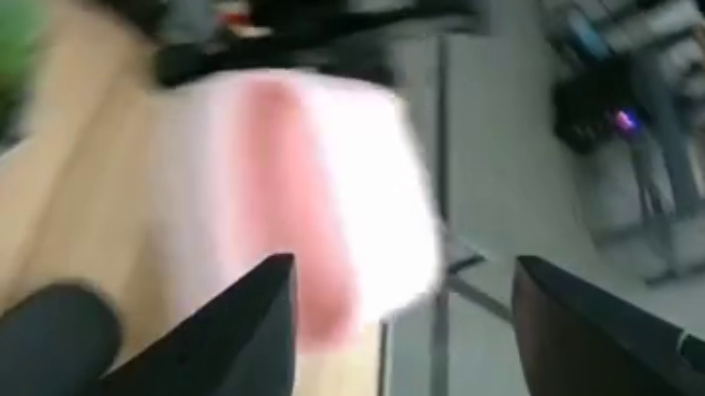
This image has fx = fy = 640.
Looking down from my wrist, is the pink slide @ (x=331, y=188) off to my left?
yes
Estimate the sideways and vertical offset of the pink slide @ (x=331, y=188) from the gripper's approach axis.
left 21 mm / down 29 mm
